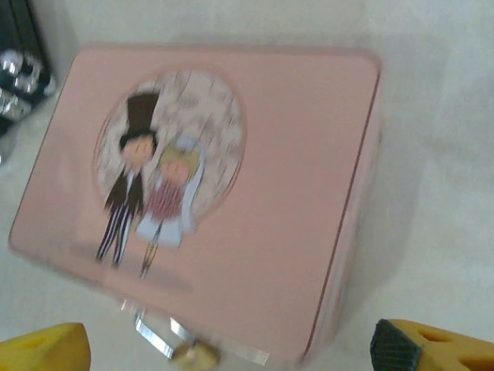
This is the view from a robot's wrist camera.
The gripper's maximum opening is 9cm. Is the pink tin at pixel 199,180 narrow enough to go between the fingers? True or false? Answer: false
If someone slid the pink tin at pixel 199,180 over to the padlock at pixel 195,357, would it travel up or down in the frame? Answer: down
